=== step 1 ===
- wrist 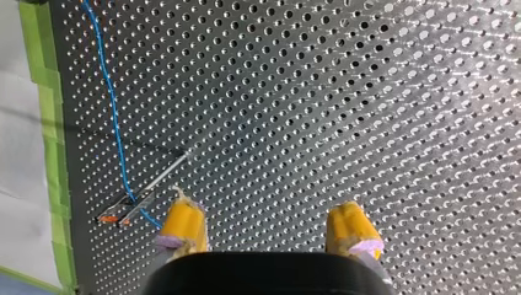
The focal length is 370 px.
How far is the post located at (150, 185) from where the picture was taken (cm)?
roughly 43.5 centimeters

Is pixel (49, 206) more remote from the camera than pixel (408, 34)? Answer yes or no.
yes

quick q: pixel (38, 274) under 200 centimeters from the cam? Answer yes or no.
yes

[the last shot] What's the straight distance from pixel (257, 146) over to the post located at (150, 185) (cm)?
roughly 14.0 centimeters

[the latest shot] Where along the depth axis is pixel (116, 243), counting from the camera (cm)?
roughly 63.2 centimeters

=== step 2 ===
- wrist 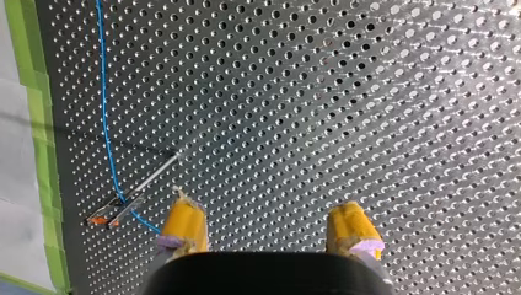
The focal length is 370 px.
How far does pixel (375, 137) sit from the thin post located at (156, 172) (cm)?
roughly 26.9 centimeters

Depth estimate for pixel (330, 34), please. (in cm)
roughly 39.3 centimeters

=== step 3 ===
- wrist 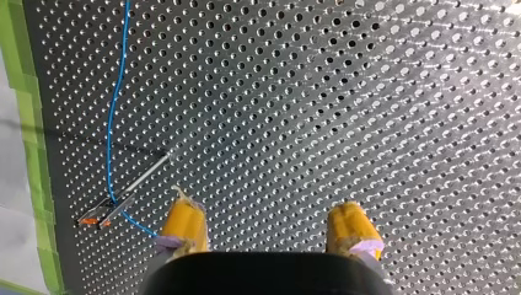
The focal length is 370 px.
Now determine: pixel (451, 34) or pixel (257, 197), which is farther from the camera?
pixel (257, 197)

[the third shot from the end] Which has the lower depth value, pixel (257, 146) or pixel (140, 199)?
pixel (140, 199)

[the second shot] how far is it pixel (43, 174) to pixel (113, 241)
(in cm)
roughly 15.6 centimeters

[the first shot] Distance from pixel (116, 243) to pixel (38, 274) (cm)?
roughly 24.7 centimeters

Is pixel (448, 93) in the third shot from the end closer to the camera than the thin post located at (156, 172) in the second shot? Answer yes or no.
yes

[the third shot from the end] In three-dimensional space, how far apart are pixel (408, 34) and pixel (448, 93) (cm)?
roughly 7.5 centimeters

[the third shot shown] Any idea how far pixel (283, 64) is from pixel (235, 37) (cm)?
roughly 6.3 centimeters

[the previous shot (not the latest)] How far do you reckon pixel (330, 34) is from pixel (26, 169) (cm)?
roughly 52.8 centimeters

